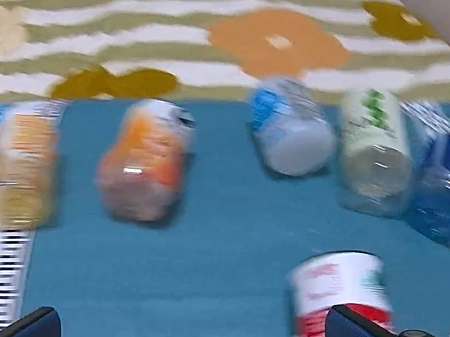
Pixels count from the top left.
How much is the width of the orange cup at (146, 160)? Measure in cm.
6.1 cm

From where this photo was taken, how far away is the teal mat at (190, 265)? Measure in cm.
30.6 cm

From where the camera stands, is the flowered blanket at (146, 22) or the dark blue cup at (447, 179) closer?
the dark blue cup

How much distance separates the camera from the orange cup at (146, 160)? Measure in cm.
28.6 cm

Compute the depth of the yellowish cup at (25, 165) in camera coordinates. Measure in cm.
29.4 cm

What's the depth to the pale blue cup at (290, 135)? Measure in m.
0.320 m

